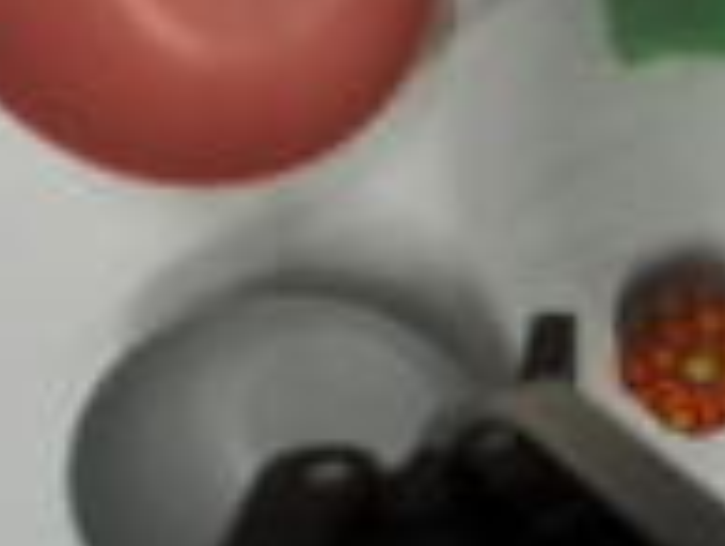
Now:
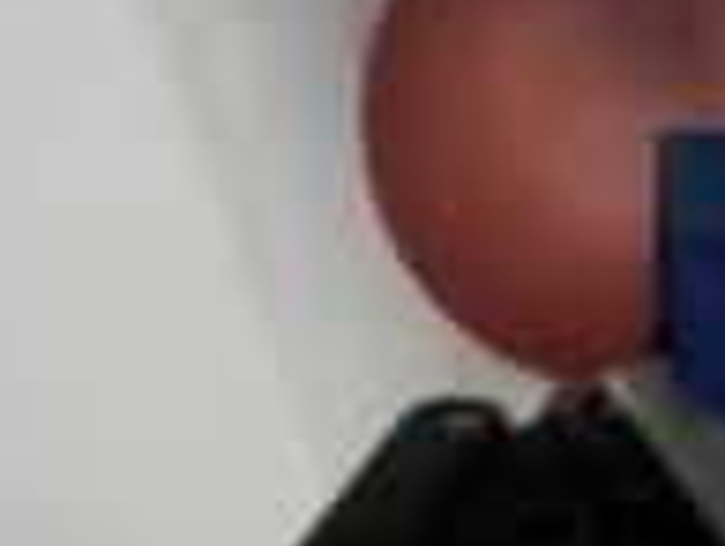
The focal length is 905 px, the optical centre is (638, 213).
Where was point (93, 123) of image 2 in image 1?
out of view
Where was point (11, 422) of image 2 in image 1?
out of view
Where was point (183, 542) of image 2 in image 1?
out of view
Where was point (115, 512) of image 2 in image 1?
out of view
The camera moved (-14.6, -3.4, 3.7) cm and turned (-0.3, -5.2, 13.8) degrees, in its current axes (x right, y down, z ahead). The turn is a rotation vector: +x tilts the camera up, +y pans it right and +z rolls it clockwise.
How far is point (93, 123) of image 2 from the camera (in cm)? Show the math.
Match in image 1: out of view, so can't triangulate
Depth by eye ≈ 32.0 cm
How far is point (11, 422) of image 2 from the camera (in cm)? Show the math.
Match in image 1: out of view, so can't triangulate
Depth by eye ≈ 35.0 cm
